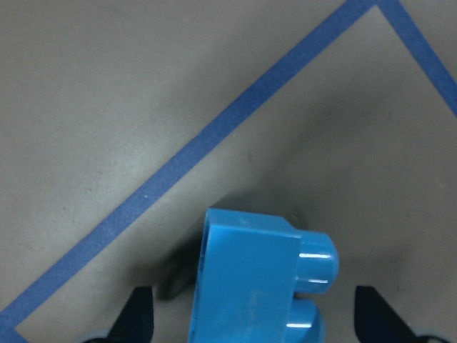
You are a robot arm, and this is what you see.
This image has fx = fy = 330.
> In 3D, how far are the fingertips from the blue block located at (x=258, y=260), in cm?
~3.8 cm.
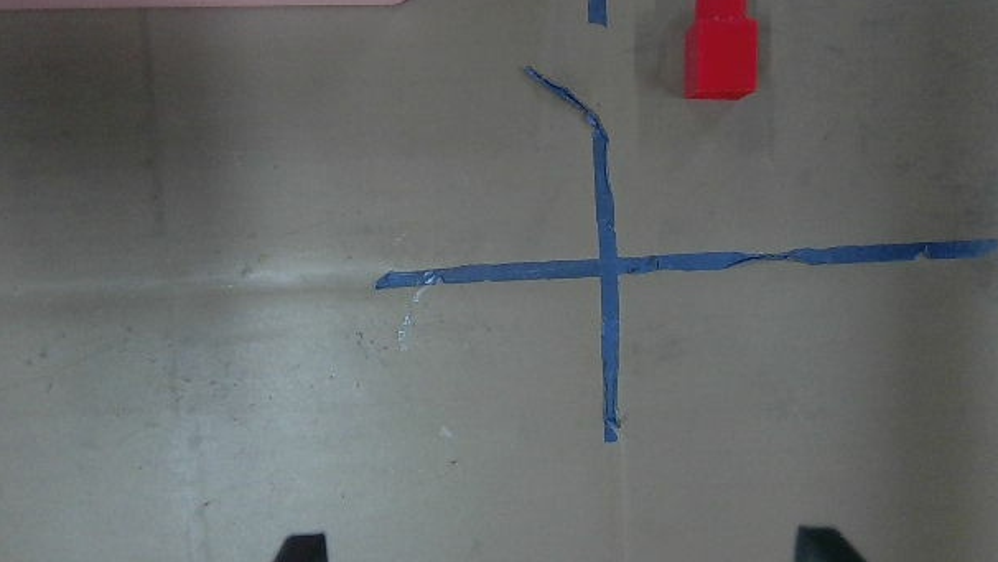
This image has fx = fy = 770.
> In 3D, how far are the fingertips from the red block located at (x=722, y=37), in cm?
~31.0 cm.
